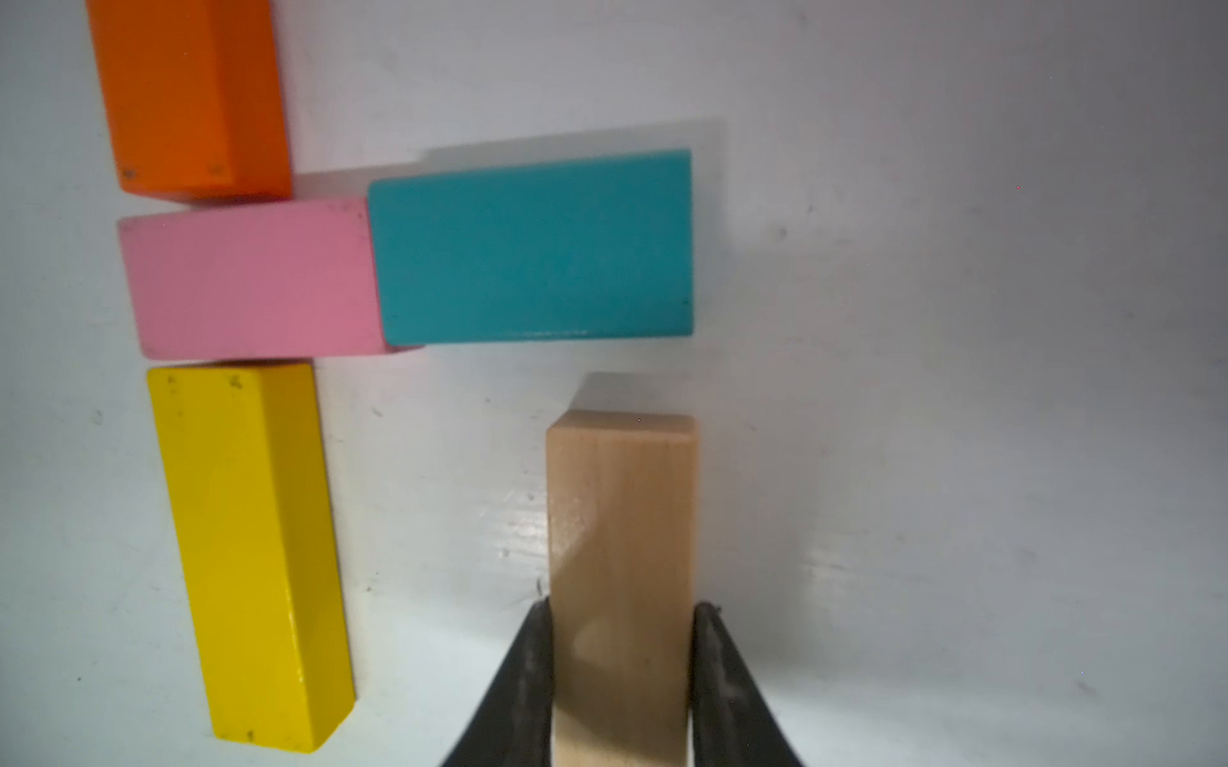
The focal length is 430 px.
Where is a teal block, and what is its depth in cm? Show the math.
Pixel: (535, 251)
Opposite edges: (375, 254), (691, 242)
Apparent size = sqrt((691 - 375)^2 + (254 - 242)^2) = 316 px
Physical size: about 5.8 cm
Depth = focal length * physical size / apparent size = 430 * 5.8 / 316 = 7.9 cm
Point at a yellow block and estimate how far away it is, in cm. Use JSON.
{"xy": [236, 417], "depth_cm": 9.3}
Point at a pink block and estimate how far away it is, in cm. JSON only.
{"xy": [249, 280], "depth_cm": 8.5}
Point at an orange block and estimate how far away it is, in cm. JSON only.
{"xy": [185, 57], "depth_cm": 8.0}
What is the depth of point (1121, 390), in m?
0.078
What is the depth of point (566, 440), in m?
0.078
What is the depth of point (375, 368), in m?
0.098
